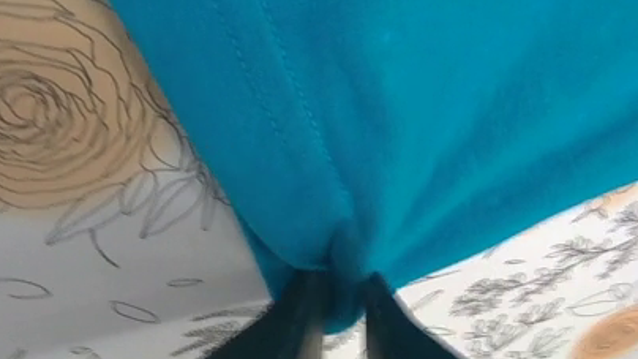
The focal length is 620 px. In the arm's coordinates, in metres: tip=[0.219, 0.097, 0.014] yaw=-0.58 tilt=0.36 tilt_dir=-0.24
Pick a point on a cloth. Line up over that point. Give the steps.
Cloth: at (422, 34)
Spot straight below the gripper: (338, 279)
Offset right in the image ≈ 0.019 m
Offset up in the image ≈ 0.059 m
Image right, in the arm's axes = (cos(yaw), sin(yaw)) = (cos(-0.58), sin(-0.58)) = (0.836, -0.548)
Image up, in the arm's axes = (-sin(yaw), cos(yaw)) = (0.548, 0.836)
Move = offset right × image right + offset up × image up = 0.019 × (0.836, -0.548) + 0.059 × (0.548, 0.836) = (0.048, 0.039) m
Target = tip + move = (0.219, 0.097) + (0.048, 0.039) = (0.267, 0.136) m
Distance to move = √(0.048² + 0.039²) = 0.062 m
Lined up before the move (within 0.02 m)? 0.062 ≥ 0.02, so no
